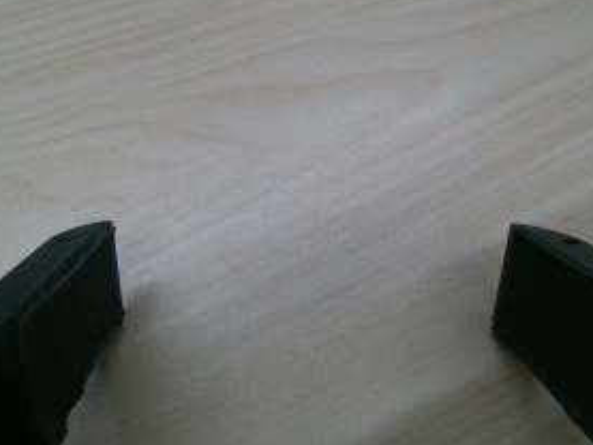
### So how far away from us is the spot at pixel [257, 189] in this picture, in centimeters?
Estimated at 11.6cm.

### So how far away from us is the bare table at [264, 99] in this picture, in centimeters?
Estimated at 13.0cm.

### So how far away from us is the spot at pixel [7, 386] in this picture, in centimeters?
Estimated at 6.0cm.

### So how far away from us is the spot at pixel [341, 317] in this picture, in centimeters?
Estimated at 10.2cm.

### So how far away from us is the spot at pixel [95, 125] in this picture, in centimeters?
Estimated at 12.3cm.

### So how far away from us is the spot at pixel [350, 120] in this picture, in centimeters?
Estimated at 12.8cm.

